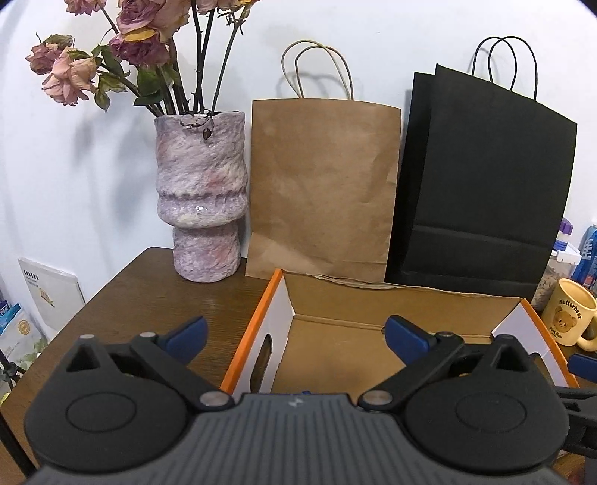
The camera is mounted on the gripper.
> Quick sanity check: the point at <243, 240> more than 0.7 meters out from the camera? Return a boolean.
false
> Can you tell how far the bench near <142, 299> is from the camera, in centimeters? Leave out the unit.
34.8
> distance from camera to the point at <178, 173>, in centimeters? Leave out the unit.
31.0
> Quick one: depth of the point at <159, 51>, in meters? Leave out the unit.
0.200
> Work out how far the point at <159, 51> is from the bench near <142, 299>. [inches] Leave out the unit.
12.5
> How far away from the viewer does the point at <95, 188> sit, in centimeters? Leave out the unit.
48.0
